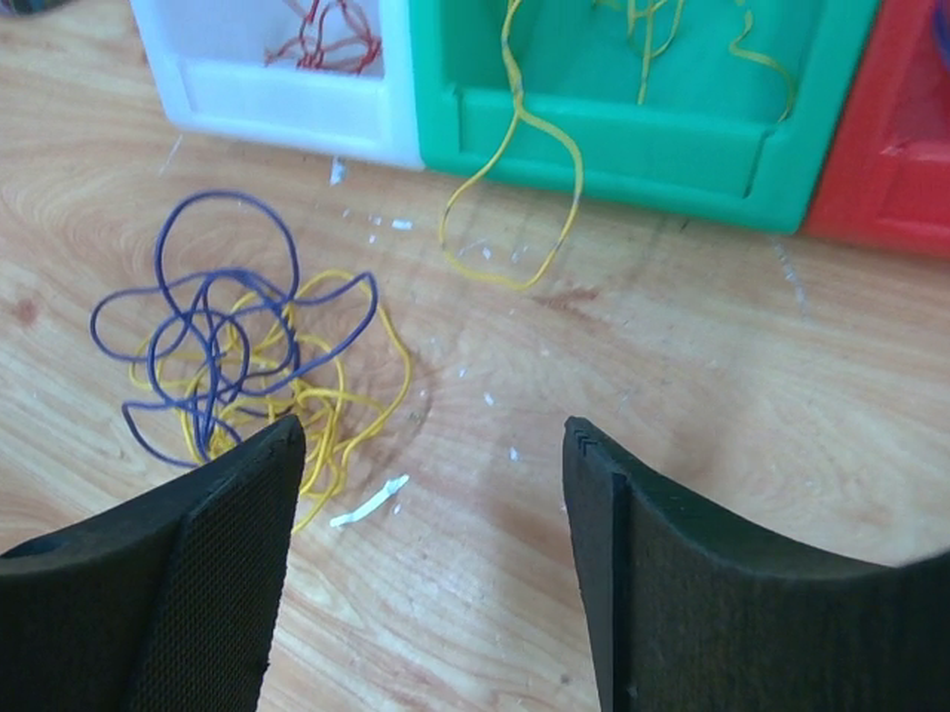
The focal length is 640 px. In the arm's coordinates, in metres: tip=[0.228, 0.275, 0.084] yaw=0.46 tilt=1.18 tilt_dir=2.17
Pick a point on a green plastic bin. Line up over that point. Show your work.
Green plastic bin: at (690, 155)
Going straight down, the gripper lands at: (510, 470)
Gap right in the picture ~ 0.065 m
Gap up in the picture ~ 0.082 m
Picture right, in the arm's axes = (cos(yaw), sin(yaw)) = (cos(0.46), sin(0.46)) = (0.896, 0.444)
Picture up, in the arm's axes = (-sin(yaw), cos(yaw)) = (-0.444, 0.896)
Move = gap right * picture right + gap up * picture up = 0.065 * (0.896, 0.444) + 0.082 * (-0.444, 0.896) = (0.022, 0.102) m
Target = tip + move = (0.228, 0.275) + (0.022, 0.102) = (0.250, 0.377) m
Distance to move = sqrt(0.022**2 + 0.102**2) = 0.104 m
Lined up already (within 0.02 m)? 0.104 >= 0.02, so no
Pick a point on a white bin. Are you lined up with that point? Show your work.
White bin: at (324, 111)
Going straight down, the gripper lands at: (510, 470)
Gap right in the picture ~ -0.055 m
Gap up in the picture ~ 0.125 m
Picture right, in the arm's axes = (cos(yaw), sin(yaw)) = (cos(0.46), sin(0.46)) = (0.896, 0.444)
Picture up, in the arm's axes = (-sin(yaw), cos(yaw)) = (-0.444, 0.896)
Move = gap right * picture right + gap up * picture up = -0.055 * (0.896, 0.444) + 0.125 * (-0.444, 0.896) = (-0.105, 0.088) m
Target = tip + move = (0.228, 0.275) + (-0.105, 0.088) = (0.123, 0.363) m
Distance to move = sqrt((-0.105)**2 + 0.088**2) = 0.137 m
Lined up (within 0.02 m)? 0.137 >= 0.02, so no
